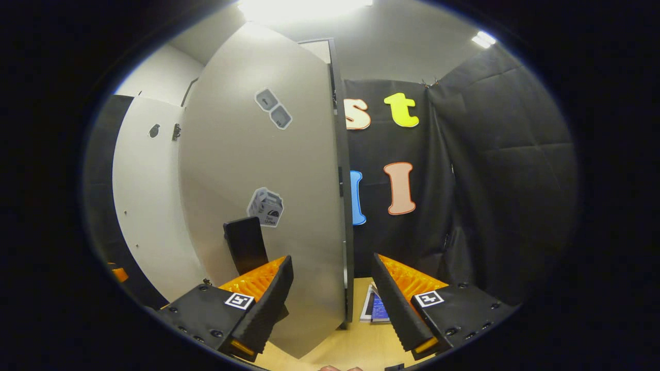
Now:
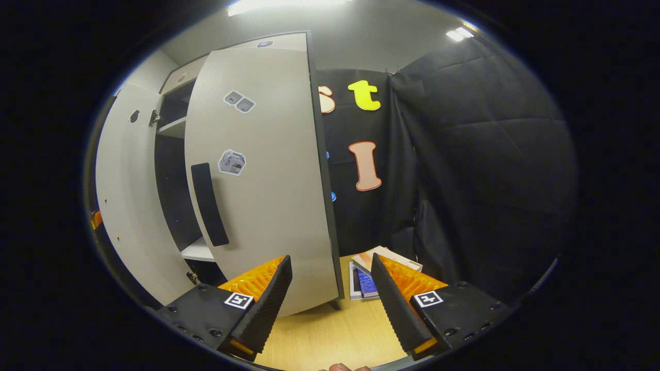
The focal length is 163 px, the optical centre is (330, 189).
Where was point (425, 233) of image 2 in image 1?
[452, 261]
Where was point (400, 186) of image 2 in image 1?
[434, 211]
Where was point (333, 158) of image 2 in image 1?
[366, 179]
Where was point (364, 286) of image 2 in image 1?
[376, 312]
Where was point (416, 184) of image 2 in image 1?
[451, 209]
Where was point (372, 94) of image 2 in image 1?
[410, 108]
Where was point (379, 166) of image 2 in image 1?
[415, 189]
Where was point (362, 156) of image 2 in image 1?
[397, 178]
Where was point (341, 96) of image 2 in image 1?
[377, 110]
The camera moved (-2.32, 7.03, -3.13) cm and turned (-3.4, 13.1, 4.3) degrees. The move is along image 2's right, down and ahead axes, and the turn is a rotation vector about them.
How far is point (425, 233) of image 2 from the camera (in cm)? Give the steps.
Match in image 1: (452, 261)
Lens distortion: too large to triangulate
Depth by eye ≈ 83.9 cm
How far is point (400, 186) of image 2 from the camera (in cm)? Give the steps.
Match in image 1: (434, 211)
Lens distortion: too large to triangulate
Depth by eye ≈ 91.7 cm
